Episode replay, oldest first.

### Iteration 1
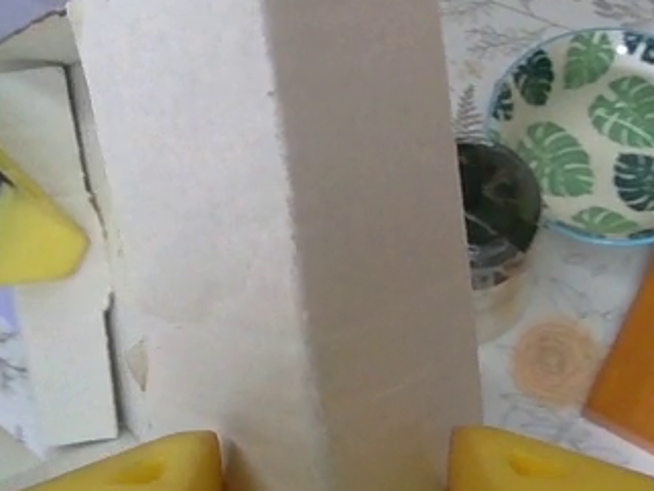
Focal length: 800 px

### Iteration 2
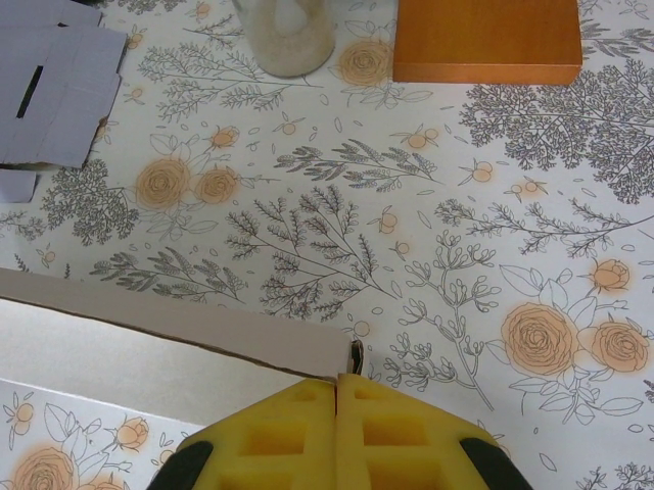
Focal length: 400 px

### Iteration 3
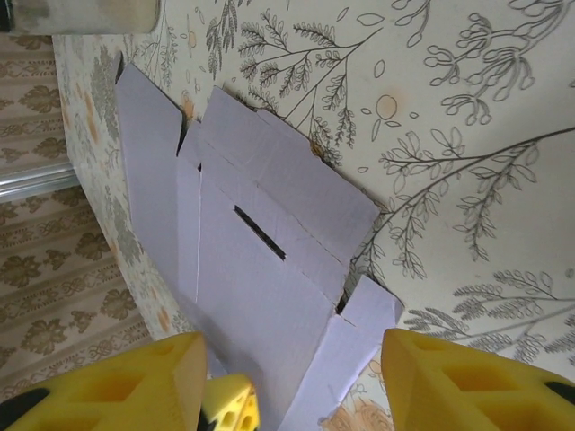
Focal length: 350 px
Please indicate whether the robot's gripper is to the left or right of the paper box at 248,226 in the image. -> right
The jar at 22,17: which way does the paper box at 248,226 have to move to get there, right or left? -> left
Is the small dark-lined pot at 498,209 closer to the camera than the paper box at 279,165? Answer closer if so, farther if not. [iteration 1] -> farther
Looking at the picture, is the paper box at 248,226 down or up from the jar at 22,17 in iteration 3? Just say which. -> down
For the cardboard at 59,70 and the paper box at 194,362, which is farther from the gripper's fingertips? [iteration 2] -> cardboard
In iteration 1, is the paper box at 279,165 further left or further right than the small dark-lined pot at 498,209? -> left
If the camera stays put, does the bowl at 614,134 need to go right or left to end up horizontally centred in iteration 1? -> left
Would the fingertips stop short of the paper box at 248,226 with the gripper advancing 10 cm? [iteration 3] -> Yes.
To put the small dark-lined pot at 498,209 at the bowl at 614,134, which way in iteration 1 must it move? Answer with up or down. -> up
